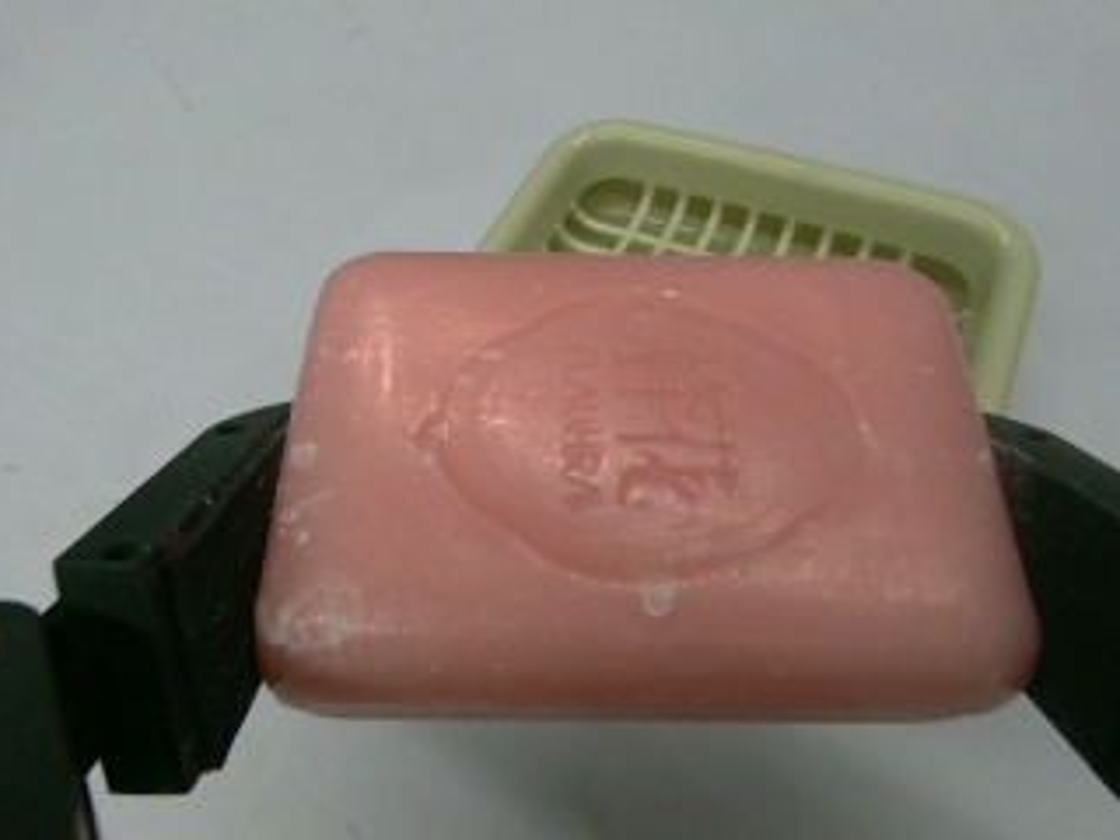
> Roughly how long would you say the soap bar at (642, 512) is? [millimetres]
around 71 mm
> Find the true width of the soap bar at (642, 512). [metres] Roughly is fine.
Looks like 0.05 m.
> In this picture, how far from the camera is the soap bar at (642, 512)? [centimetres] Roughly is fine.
7 cm.
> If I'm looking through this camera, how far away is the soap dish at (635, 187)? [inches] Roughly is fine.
8 in or so.
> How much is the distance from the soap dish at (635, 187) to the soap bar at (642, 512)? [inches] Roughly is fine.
Close to 6 in.
